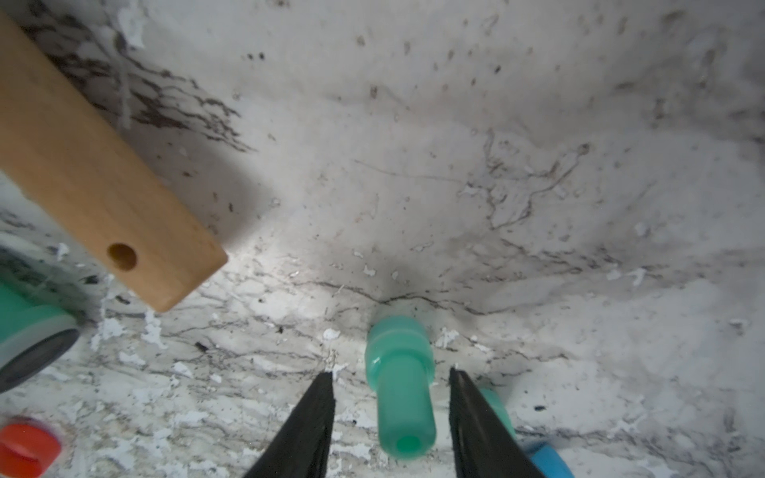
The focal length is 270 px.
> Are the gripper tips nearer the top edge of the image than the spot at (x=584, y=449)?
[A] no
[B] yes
[B] yes
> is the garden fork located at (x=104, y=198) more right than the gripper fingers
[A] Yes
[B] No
[B] No
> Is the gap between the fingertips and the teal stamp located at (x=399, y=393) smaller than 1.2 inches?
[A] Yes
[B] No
[A] Yes
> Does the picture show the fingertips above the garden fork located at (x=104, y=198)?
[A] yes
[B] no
[B] no
